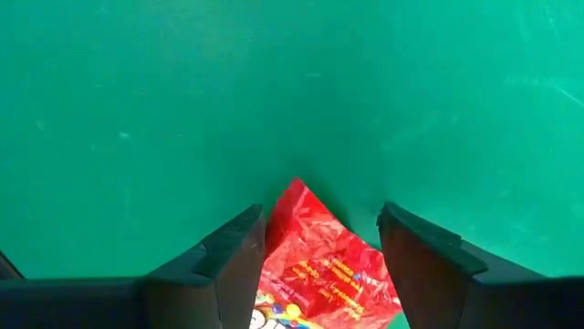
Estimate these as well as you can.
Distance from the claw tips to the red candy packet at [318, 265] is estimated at 0.02 m.
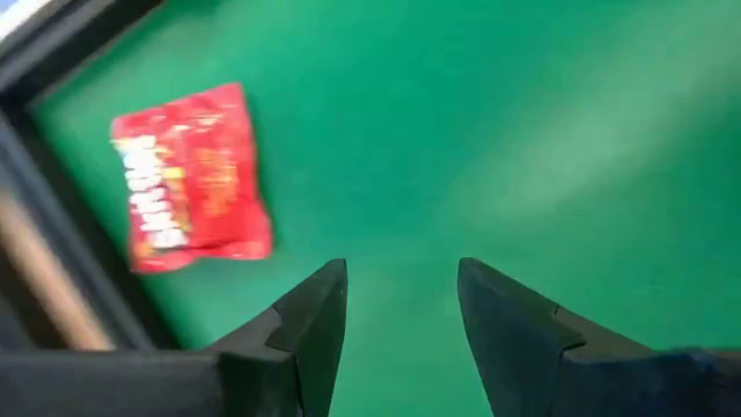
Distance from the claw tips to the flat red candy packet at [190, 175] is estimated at 0.12 m.
